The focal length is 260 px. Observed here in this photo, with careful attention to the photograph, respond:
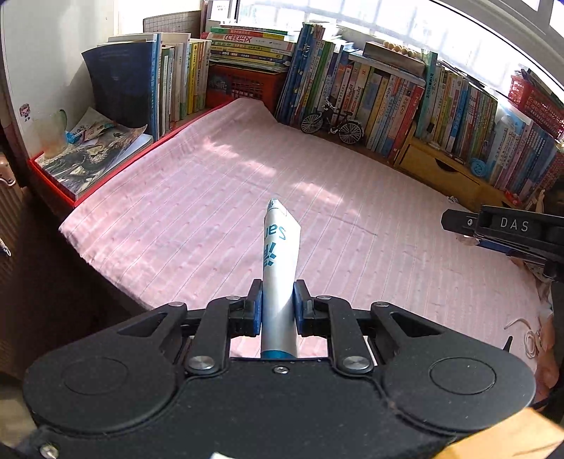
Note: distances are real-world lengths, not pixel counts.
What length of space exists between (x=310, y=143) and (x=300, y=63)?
8.59 inches

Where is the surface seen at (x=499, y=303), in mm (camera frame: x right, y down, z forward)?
(471, 176, 400)

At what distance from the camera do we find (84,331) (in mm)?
728

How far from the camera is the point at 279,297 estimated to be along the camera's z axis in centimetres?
12.2

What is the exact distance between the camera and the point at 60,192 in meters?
0.35

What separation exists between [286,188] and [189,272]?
0.25 m

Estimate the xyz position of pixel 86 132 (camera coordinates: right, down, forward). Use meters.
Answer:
(-0.463, -0.214, 0.475)

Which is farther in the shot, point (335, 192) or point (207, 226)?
point (335, 192)

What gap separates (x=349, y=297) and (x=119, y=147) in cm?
51.7

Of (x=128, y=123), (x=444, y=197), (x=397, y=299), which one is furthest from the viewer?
(x=444, y=197)

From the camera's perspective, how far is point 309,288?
378 millimetres

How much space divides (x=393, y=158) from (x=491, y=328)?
0.50 m

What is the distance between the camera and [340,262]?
0.42 metres

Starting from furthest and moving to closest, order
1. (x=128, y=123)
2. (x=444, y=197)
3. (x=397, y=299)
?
(x=444, y=197), (x=128, y=123), (x=397, y=299)

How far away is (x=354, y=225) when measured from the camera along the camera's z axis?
479 mm

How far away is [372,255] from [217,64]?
25.39 inches

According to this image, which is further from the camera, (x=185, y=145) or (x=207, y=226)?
(x=185, y=145)

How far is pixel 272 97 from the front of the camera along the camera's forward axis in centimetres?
67.2

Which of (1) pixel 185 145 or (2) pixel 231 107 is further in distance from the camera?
(2) pixel 231 107

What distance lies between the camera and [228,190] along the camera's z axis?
486 millimetres

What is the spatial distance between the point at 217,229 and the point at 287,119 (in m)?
0.44

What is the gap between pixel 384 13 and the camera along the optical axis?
0.62 m

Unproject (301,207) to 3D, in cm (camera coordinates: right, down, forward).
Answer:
(3.9, -2.7, 48.8)
